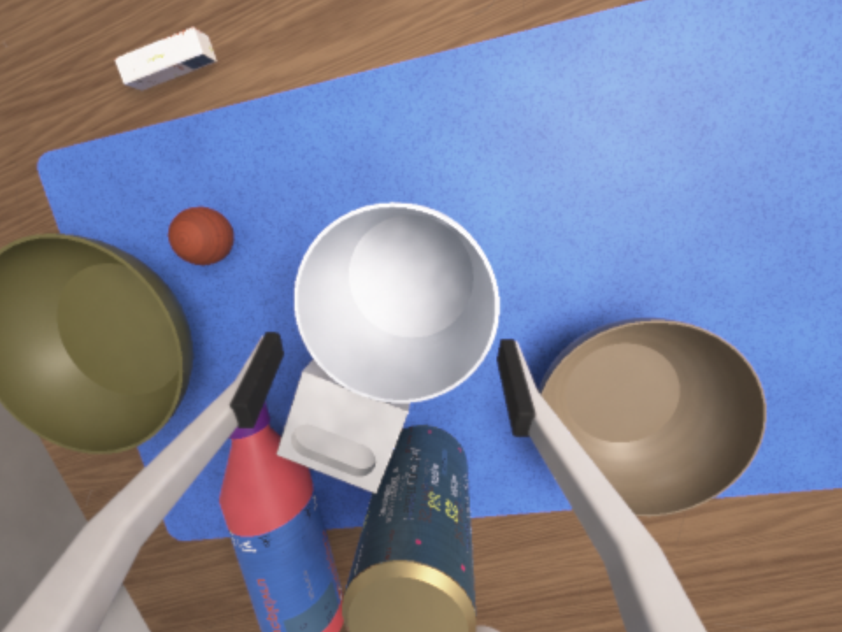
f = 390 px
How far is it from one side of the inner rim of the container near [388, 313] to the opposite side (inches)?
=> approx. 4.0 inches
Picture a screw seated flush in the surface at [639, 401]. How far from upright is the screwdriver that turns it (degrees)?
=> approx. 0°
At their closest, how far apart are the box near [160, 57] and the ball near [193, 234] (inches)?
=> approx. 3.4 inches
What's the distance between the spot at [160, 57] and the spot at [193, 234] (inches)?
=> approx. 4.5 inches
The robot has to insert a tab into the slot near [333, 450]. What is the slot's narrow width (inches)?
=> approx. 0.9 inches
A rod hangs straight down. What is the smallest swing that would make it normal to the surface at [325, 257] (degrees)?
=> approx. 87°
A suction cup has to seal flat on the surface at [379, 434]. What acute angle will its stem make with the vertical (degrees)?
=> approx. 0°
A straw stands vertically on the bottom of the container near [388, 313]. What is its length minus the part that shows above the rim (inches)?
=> approx. 3.0 inches
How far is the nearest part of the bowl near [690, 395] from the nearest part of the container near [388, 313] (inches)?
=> approx. 2.0 inches
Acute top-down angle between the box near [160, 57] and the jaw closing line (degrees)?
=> approx. 17°
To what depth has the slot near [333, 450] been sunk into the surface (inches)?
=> approx. 0.3 inches
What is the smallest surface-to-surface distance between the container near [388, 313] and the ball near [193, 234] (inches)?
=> approx. 2.9 inches
